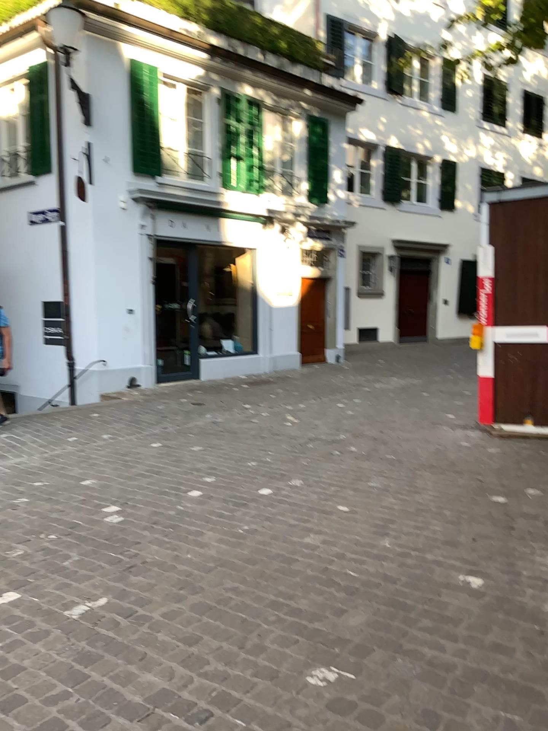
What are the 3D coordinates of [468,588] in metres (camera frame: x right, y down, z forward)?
(0.90, 1.06, 2.79)

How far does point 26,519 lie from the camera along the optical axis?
12.9 feet

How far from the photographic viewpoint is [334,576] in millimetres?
2953

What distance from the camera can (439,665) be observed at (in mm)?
2207

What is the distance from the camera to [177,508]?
407 cm

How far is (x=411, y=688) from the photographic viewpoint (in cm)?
209

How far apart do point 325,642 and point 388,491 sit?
1998 mm

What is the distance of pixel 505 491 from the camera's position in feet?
13.9

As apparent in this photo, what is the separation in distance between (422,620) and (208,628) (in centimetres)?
88

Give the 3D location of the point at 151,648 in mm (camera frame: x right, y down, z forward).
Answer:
(-469, 1122, 2348)

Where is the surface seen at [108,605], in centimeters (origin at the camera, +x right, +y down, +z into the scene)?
(-73, 110, 270)

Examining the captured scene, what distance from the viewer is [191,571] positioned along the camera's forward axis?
306 centimetres

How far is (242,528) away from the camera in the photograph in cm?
365

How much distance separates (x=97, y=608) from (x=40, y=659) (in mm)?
404

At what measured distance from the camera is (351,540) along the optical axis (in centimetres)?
342
